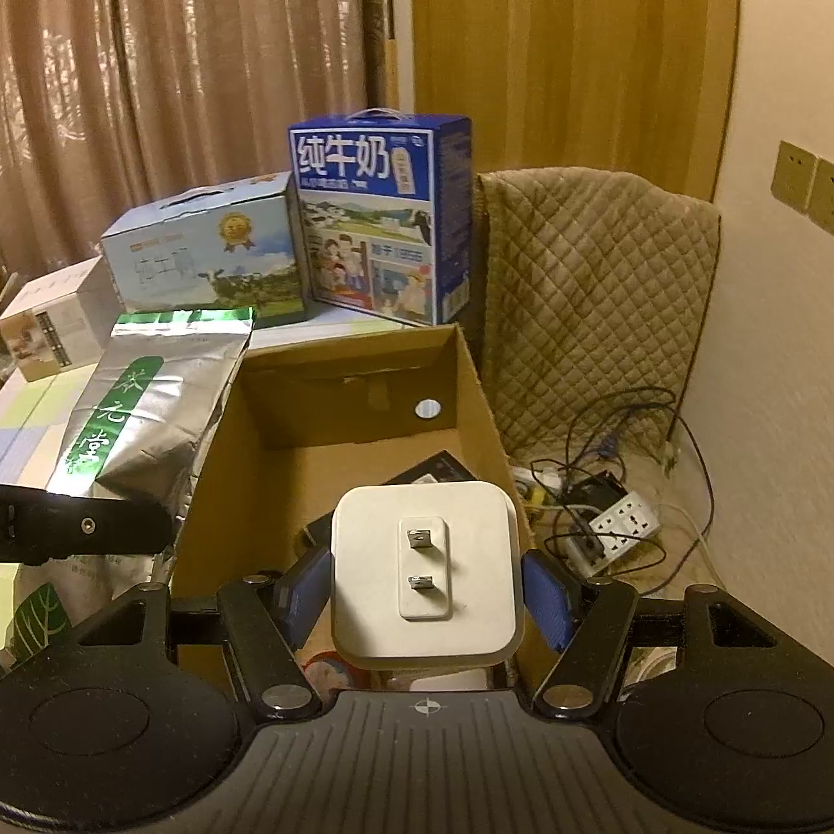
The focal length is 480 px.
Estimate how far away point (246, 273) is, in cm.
59.4
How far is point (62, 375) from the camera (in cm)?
61.8
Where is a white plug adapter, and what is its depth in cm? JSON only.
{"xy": [426, 589], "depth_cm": 12.2}
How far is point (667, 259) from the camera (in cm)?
65.7
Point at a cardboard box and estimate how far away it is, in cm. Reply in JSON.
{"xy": [383, 189], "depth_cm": 51.9}
